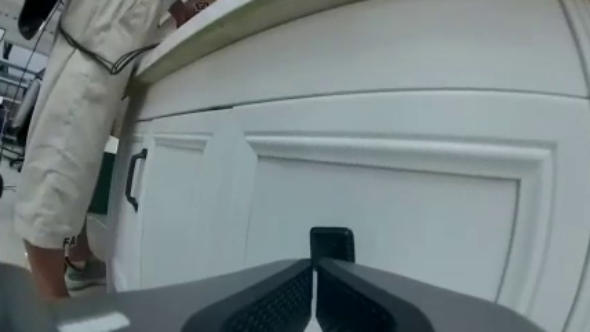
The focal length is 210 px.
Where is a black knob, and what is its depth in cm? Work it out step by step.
Position in the image: (331, 243)
Opposite edges: (310, 244), (353, 244)
Size in the image = 353 − 310 = 43 px
Real size ≈ 2.7 cm
Distance = focal length × real size / size in the image = 210 × 2.7 / 43 = 13.2 cm
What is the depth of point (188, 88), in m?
0.281
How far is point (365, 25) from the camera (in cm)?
14.1
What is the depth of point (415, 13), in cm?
12.1
